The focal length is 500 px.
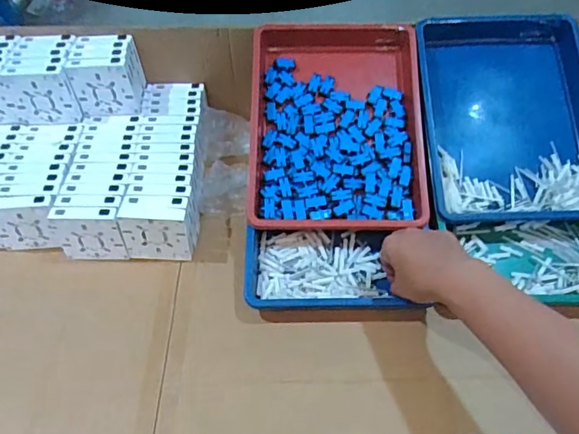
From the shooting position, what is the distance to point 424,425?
52.6 centimetres

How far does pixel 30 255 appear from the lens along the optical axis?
711mm

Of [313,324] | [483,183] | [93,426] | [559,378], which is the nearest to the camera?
[559,378]

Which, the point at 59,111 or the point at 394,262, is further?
the point at 59,111

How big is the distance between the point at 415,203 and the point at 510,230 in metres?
0.140

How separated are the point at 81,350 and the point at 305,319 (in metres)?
0.277

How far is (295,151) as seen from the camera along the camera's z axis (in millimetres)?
695

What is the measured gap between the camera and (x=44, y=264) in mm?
697

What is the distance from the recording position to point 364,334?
1.968ft

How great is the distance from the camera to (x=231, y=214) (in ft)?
2.419

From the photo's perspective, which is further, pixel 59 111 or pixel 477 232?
pixel 59 111

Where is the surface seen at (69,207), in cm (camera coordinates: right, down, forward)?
(-28.7, -1.3, 64.6)

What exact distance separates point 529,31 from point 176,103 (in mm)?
546

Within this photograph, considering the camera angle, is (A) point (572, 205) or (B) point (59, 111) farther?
(B) point (59, 111)

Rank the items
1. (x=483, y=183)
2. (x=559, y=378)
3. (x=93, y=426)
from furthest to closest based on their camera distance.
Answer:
(x=483, y=183) > (x=93, y=426) > (x=559, y=378)

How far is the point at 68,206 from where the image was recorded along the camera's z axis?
0.646 metres

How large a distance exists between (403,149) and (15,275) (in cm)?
56.6

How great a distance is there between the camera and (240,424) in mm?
544

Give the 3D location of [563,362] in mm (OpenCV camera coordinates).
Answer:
(202, 108, 365)

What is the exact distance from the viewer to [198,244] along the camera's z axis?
0.704m

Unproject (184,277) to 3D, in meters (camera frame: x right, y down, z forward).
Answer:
(-0.143, 0.083, 0.671)

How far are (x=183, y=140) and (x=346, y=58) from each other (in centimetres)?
27.5

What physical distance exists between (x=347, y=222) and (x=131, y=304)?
30.4 cm
